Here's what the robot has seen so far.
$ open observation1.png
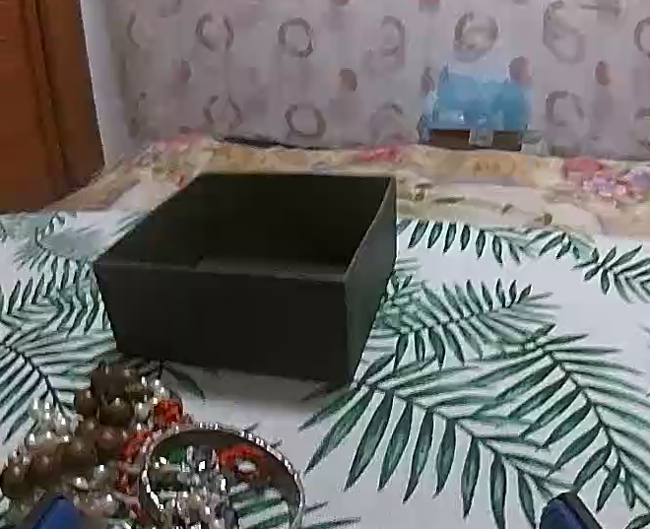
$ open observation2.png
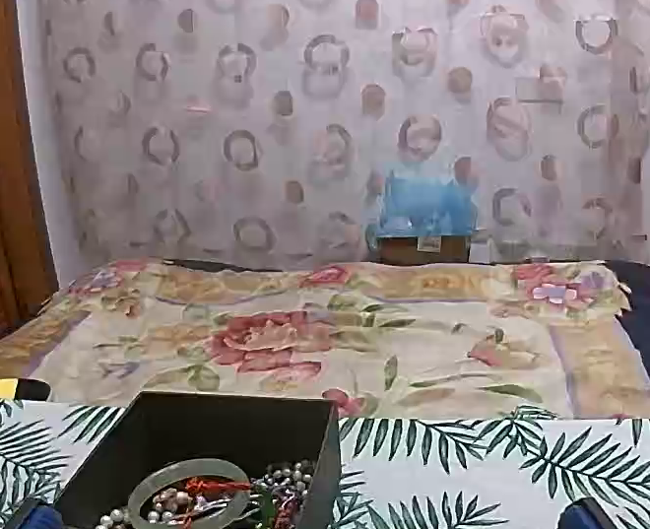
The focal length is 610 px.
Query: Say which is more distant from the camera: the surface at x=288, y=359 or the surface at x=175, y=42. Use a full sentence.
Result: Comparing the surface at x=175, y=42 and the surface at x=288, y=359, the more distant object is the surface at x=175, y=42.
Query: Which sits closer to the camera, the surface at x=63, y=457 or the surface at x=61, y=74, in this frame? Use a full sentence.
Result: Depth-wise, of the surface at x=63, y=457 and the surface at x=61, y=74, the nearer is the surface at x=63, y=457.
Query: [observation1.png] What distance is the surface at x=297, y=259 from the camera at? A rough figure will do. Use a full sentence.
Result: The camera is separated from the surface at x=297, y=259 by 0.39 m.
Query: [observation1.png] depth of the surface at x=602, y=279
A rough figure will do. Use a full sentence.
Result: The photo places the surface at x=602, y=279 at a depth of 0.35 m.
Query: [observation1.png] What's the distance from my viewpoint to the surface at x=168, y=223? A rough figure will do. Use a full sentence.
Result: The surface at x=168, y=223 has a depth from the camera of 0.35 m.
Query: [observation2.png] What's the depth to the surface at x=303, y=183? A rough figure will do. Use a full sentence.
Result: Looking through the camera, the surface at x=303, y=183 is about 2.19 m away.
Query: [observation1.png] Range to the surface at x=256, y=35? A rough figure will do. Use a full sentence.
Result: The distance between the camera and the surface at x=256, y=35 comes out to 2.14 m.
